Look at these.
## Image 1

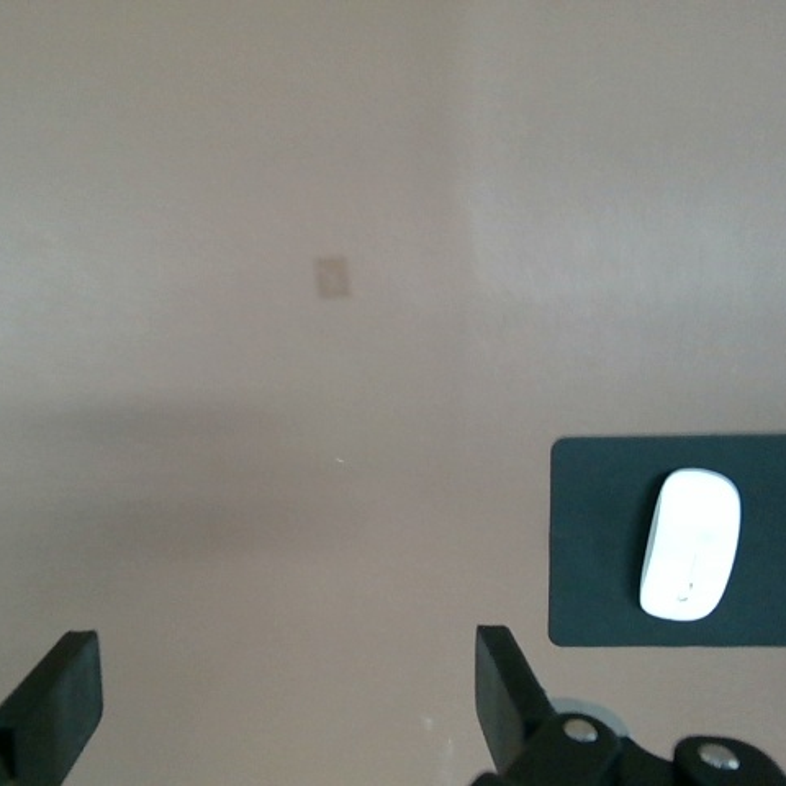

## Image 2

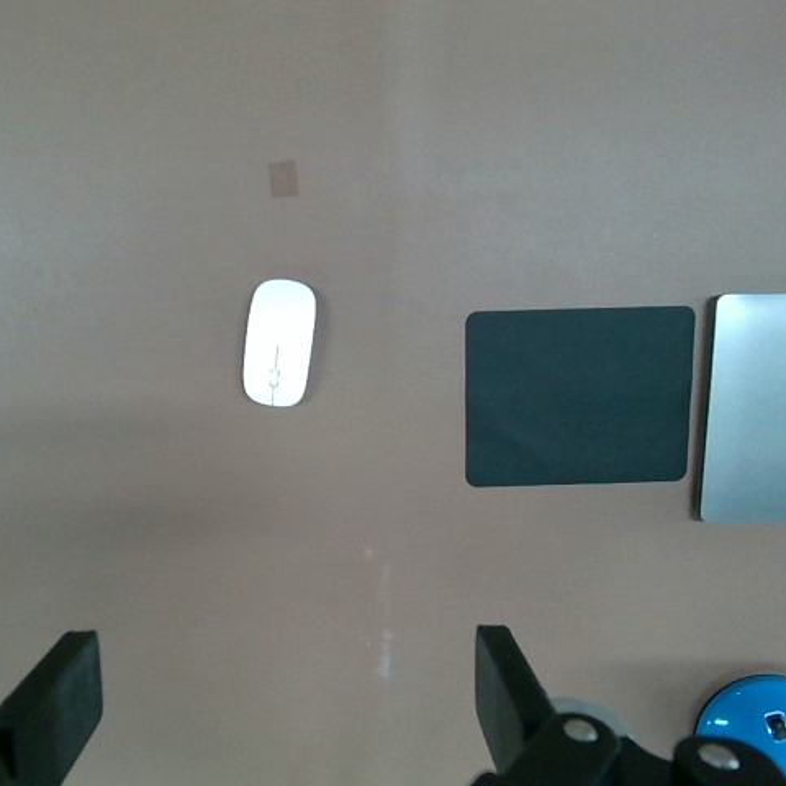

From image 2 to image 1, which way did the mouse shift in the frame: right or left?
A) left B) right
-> B
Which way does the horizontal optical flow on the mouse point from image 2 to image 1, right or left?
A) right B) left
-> A
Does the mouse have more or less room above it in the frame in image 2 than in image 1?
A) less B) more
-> A
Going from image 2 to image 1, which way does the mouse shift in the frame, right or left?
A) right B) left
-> A
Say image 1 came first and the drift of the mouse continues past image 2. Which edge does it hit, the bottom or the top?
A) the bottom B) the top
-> B
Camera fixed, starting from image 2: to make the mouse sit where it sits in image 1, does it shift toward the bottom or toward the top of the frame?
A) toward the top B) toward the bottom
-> B
